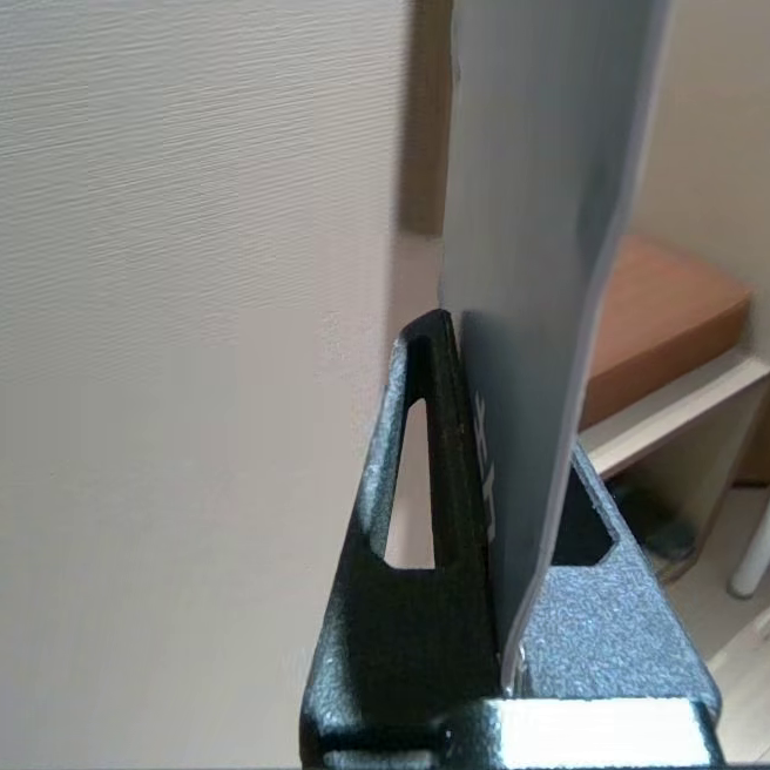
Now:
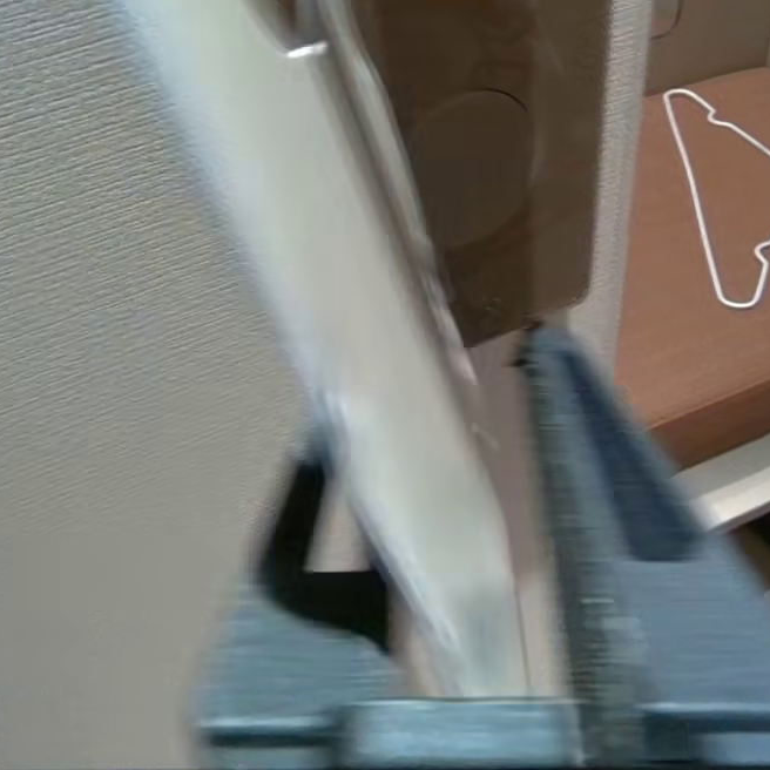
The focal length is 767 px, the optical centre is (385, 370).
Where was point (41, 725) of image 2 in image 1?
[141, 548]
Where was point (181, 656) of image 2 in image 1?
[249, 492]
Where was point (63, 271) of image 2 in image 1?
[291, 123]
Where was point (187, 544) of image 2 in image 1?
[284, 372]
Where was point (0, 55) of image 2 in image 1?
out of view
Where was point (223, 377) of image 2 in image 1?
[344, 227]
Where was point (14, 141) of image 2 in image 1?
[297, 30]
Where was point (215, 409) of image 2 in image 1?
[332, 253]
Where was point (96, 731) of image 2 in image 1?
[173, 566]
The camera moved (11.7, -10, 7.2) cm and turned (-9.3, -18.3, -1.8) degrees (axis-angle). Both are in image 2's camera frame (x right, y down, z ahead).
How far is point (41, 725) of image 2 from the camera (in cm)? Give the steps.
In image 1: (141, 548)
Lens distortion: small
Without the rotation = (141, 548) rotated by (9.3, 18.3, 1.8) degrees = (394, 411)
Parallax in x = 394 − 41 = 353 px
Pixels from centre = 394 − 385 = 9 px
Depth = (focal length × move right − pixels from centre × move ahead) / parallax = (767 × 11.7 − 9 × 7.2) / 353 = (8973.9 − 64.8) / 353 = 8909.1 / 353 = 25.2 cm
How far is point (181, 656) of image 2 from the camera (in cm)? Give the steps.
In image 1: (249, 492)
Lens distortion: small
Without the rotation = (249, 492) rotated by (9.3, 18.3, 1.8) degrees = (495, 365)
Parallax in x = 495 − 181 = 314 px
Pixels from centre = 495 − 385 = 110 px
Depth = (focal length × move right − pixels from centre × move ahead) / parallax = (767 × 11.7 − 110 × 7.2) / 314 = (8973.9 − 792) / 314 = 8181.9 / 314 = 26.1 cm
